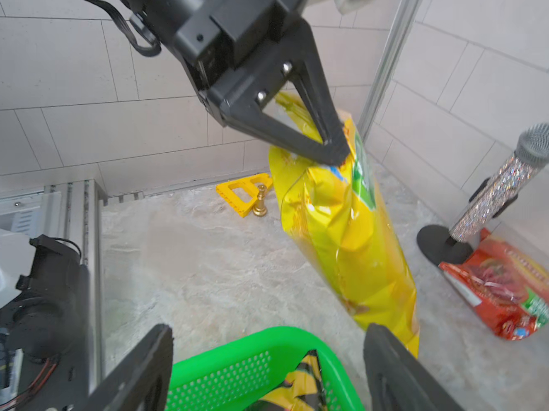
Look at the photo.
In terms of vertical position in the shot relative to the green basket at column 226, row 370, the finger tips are further up.
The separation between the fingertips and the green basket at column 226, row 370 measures 27.0cm.
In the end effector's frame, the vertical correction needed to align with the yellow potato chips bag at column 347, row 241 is 2.7cm down.
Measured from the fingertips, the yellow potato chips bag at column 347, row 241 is 9.8cm away.
